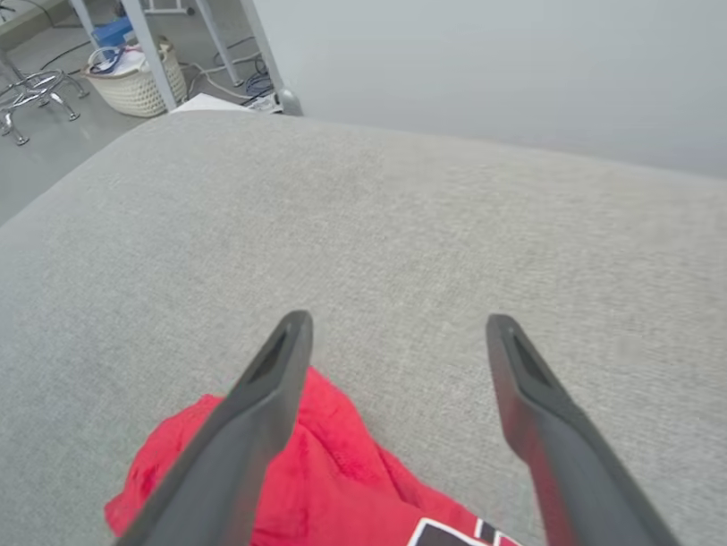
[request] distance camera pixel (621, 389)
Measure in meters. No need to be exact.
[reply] The camera is 0.22 m from pixel (621, 389).
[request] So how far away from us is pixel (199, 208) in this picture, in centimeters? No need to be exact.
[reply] Depth: 41 cm.
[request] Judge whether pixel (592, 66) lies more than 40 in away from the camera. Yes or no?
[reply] No
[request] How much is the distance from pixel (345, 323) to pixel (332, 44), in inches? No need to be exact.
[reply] Close to 22 in.
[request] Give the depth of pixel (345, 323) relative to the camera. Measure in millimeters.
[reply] I'd say 288 mm.
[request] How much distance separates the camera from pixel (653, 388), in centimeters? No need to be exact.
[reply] Roughly 22 cm from the viewpoint.
